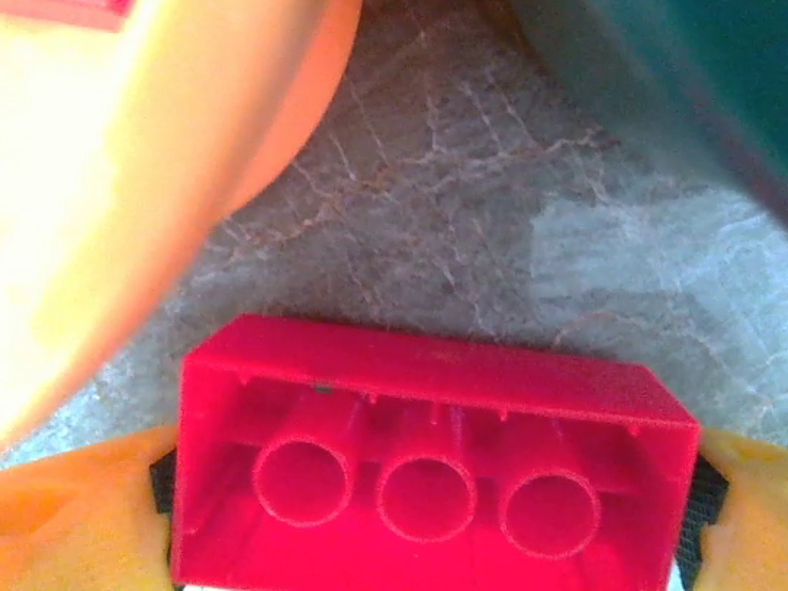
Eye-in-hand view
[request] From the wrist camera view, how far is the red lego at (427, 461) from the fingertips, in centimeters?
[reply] It's 2.1 centimeters.
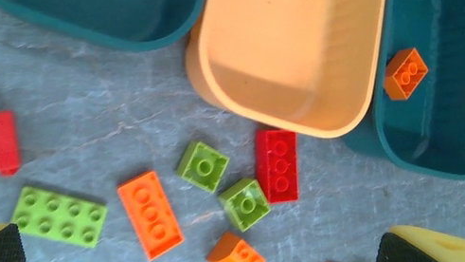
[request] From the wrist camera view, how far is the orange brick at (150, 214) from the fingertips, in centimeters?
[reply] It's 21.6 centimeters.
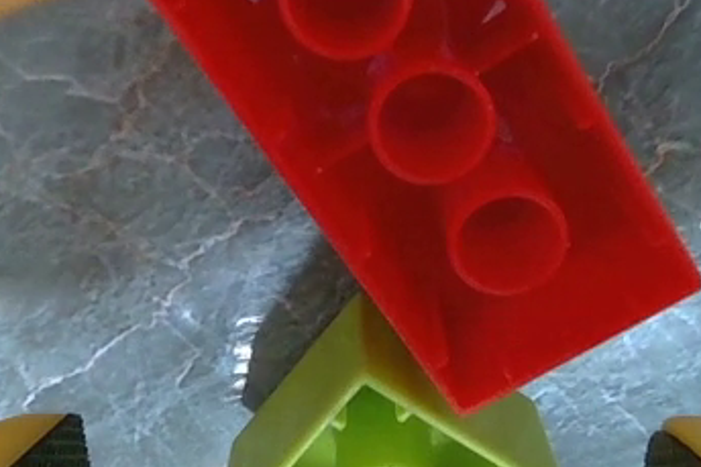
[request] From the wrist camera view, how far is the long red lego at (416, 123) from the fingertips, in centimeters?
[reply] It's 4.0 centimeters.
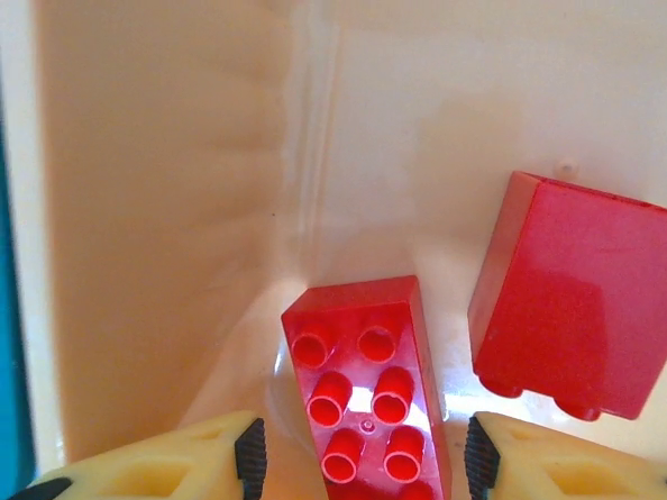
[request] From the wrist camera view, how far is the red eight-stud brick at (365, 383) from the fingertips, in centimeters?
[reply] It's 1.3 centimeters.
